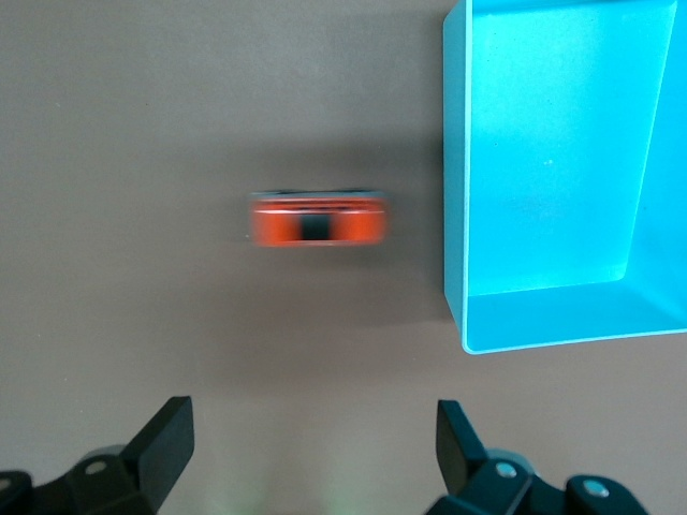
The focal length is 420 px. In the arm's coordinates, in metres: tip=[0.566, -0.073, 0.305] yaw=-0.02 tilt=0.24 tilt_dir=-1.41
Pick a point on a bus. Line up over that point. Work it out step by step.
Bus: at (318, 222)
Going straight down, the gripper lands at: (320, 227)
Gap right in the picture ≈ -0.002 m
Gap up in the picture ≈ 0.005 m
Picture right, in the arm's axes = (cos(yaw), sin(yaw)) = (cos(-0.02), sin(-0.02)) = (1.000, -0.020)
Picture up, in the arm's axes = (-sin(yaw), cos(yaw)) = (0.020, 1.000)
Move = gap right * picture right + gap up * picture up = -0.002 * (1.000, -0.020) + 0.005 * (0.020, 1.000) = (-0.002, 0.005) m
New position = tip + move = (0.566, -0.073) + (-0.002, 0.005) = (0.564, -0.068) m
Length of the move = sqrt((-0.002)^2 + 0.005^2) = 0.005 m
Already lined up (within 0.02 m)? 0.005 < 0.02, so yes
